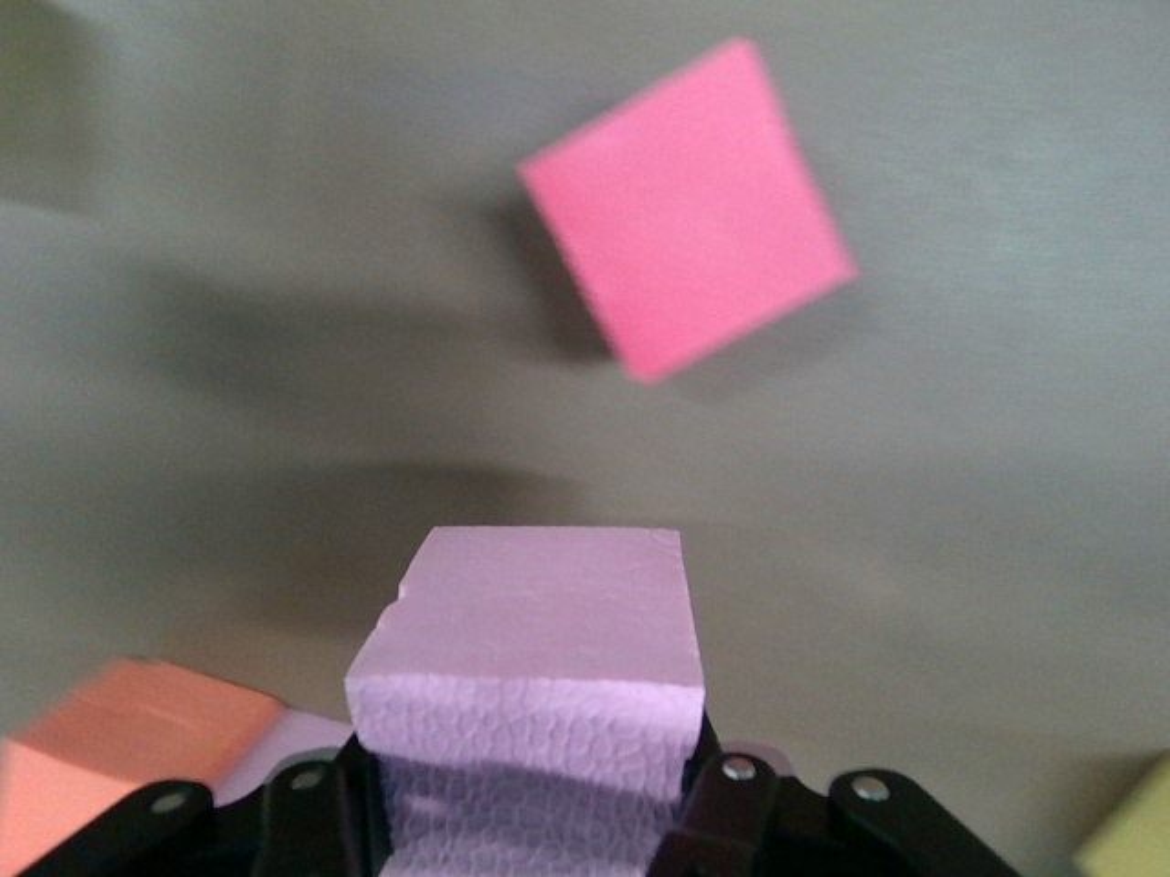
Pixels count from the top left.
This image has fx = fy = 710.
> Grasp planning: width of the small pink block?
5.9 cm.
